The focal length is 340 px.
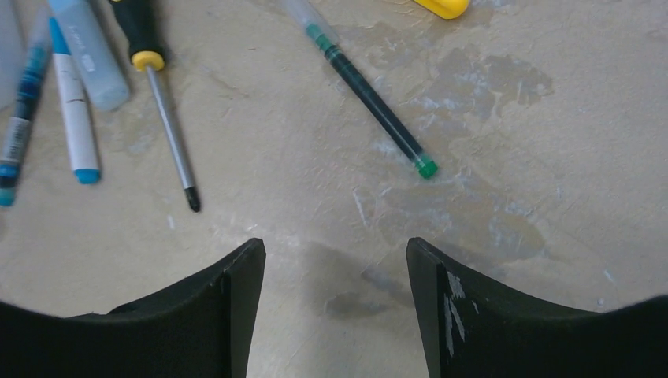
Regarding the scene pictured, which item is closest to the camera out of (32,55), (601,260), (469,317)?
(469,317)

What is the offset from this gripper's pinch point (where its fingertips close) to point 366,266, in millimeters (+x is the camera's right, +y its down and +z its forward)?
(16, 12, 32)

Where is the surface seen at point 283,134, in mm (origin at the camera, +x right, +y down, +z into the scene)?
(-33, -35, 200)

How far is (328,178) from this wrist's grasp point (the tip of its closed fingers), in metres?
0.06

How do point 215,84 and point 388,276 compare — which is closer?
point 388,276

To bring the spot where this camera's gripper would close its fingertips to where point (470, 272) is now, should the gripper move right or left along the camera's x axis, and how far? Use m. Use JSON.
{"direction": "right", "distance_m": 0.042}

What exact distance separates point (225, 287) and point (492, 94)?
0.540 ft

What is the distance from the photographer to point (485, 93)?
0.604 ft

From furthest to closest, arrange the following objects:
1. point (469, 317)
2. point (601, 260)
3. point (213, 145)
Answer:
point (213, 145) > point (601, 260) > point (469, 317)

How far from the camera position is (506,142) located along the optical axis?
17.8 centimetres

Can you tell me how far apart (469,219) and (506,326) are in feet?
0.38

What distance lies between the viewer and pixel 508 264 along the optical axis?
16.8 centimetres

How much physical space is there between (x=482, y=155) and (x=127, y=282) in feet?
0.71

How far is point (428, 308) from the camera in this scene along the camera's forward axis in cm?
11.6

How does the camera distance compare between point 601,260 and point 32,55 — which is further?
point 32,55

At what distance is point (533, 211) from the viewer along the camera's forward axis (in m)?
0.17

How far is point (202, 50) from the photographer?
0.722ft

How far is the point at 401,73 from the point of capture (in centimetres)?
19.4

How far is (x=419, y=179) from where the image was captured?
0.18m

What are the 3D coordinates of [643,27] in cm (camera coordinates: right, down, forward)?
(15.7, -8.6, 17.6)

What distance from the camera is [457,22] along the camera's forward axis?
194mm

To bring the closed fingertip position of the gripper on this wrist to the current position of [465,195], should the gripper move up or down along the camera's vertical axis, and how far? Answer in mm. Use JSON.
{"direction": "up", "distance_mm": 25}

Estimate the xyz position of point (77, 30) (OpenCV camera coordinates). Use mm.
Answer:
(-171, -106, 220)

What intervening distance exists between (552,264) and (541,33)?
0.12m

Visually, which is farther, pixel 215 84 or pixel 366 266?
pixel 215 84

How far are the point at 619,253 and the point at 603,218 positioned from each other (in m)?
0.02

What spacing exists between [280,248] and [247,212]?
0.095ft
